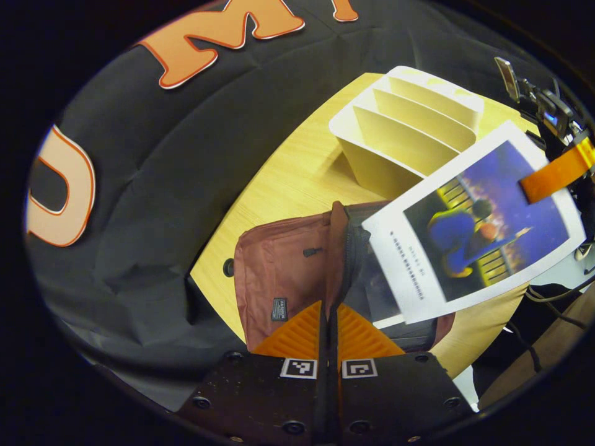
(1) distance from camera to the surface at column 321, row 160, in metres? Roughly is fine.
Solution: 0.51
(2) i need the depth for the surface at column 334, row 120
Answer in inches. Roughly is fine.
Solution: 11
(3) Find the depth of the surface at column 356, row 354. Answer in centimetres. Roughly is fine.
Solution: 7
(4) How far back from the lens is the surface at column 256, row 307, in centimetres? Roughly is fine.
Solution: 34
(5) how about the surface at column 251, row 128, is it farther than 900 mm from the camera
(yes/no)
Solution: no
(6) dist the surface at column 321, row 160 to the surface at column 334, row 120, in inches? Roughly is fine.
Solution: 9
